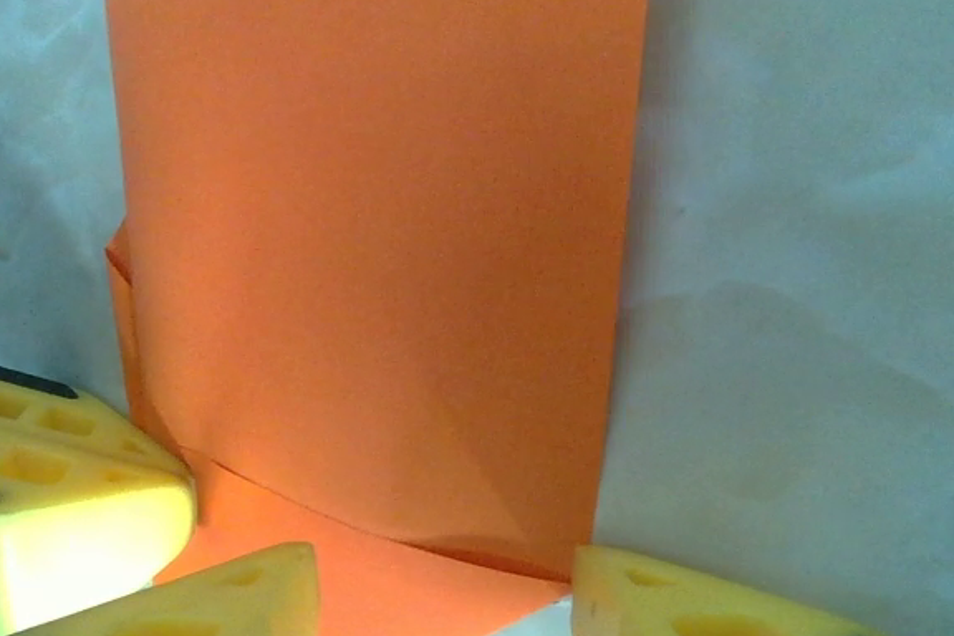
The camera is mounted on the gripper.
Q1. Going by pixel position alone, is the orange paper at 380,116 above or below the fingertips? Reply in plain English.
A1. The orange paper at 380,116 appears above the fingertips in the photo.

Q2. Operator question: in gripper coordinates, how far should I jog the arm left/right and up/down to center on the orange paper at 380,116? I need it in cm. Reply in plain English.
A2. The alignment correction needed for the orange paper at 380,116 in the tool frame is 0.9 cm left and 5.9 cm up.

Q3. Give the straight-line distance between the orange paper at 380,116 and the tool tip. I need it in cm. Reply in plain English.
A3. The separation between the fingertips and the orange paper at 380,116 measures 6.6 cm.

